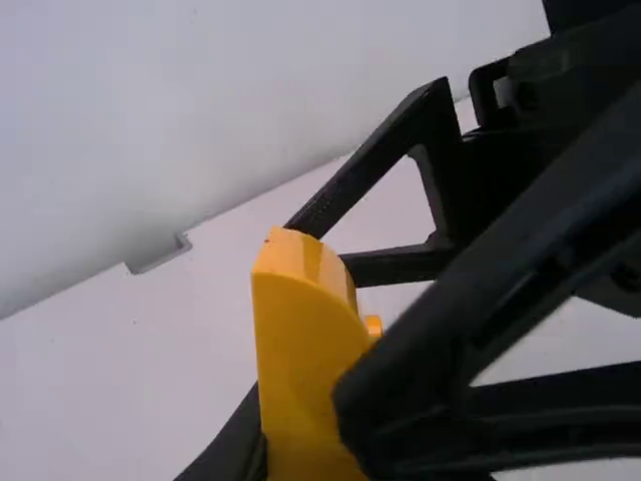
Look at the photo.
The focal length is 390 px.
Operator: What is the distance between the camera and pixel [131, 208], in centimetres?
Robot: I'd say 41.1 cm.
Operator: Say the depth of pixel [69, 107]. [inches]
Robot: Around 13.0 in.
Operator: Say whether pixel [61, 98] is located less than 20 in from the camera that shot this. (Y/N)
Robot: Y
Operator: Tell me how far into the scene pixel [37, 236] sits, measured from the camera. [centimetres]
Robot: Depth: 36.5 cm.
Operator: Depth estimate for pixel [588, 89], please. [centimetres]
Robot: 8.2 cm or so.
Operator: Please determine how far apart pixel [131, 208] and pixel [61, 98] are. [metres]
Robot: My estimate is 0.122 m.
